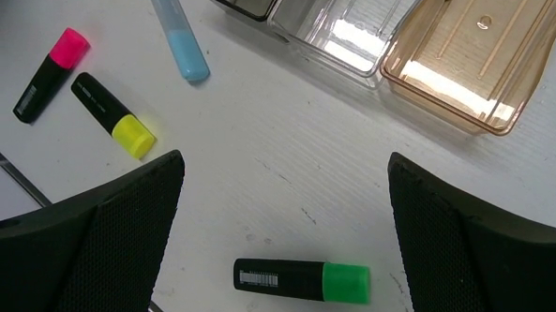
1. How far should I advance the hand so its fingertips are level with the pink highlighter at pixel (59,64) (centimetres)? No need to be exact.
Estimated 18 centimetres.
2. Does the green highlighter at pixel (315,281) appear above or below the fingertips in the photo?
In the photo, the green highlighter at pixel (315,281) is below the fingertips.
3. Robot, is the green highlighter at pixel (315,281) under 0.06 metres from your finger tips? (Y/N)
N
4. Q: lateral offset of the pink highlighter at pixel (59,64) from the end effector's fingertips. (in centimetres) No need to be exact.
Close to 23 centimetres left.
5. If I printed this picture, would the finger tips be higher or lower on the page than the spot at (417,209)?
In the picture, the finger tips appear higher than the spot at (417,209).
